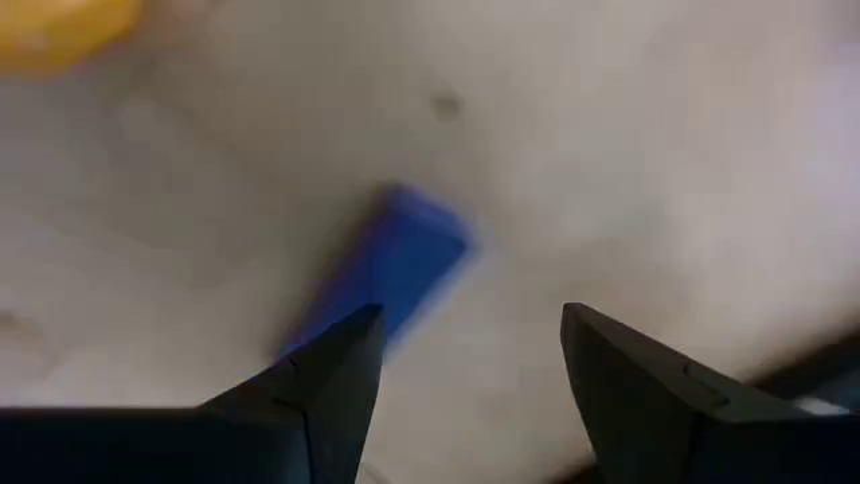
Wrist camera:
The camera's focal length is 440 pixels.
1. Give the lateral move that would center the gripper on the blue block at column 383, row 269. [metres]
left by 0.025
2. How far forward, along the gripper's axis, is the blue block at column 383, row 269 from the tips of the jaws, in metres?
0.018
